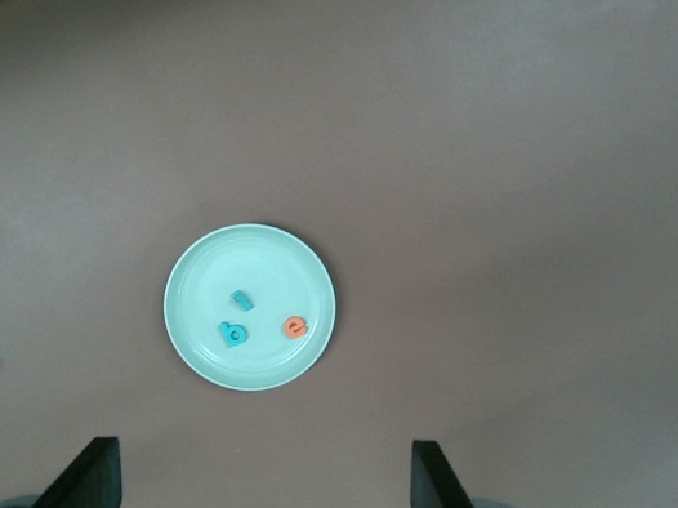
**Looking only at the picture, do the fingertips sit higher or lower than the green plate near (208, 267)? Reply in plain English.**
In the picture, the fingertips appear lower than the green plate near (208, 267).

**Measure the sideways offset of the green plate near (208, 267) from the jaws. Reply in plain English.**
I'd say 9.7 centimetres to the left.

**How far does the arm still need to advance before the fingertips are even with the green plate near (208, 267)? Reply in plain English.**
43.0 centimetres more.

